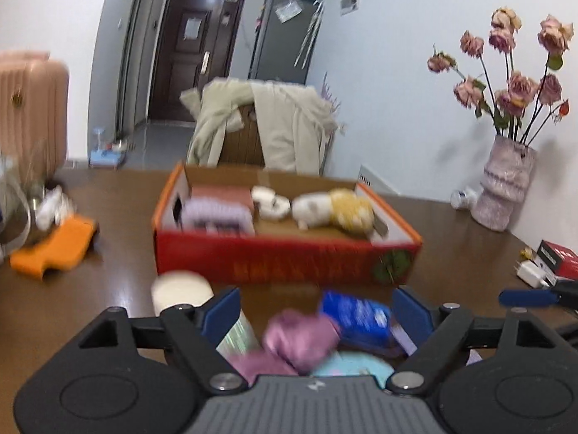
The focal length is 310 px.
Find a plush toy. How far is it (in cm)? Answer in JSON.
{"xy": [339, 208], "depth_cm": 50.7}
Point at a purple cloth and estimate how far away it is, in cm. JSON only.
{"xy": [304, 341], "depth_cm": 23.3}
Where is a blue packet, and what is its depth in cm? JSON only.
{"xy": [364, 320], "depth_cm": 30.1}
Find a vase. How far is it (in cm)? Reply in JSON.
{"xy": [507, 172], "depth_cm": 66.3}
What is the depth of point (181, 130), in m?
3.93
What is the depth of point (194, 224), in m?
0.39
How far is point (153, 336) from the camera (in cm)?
8.8
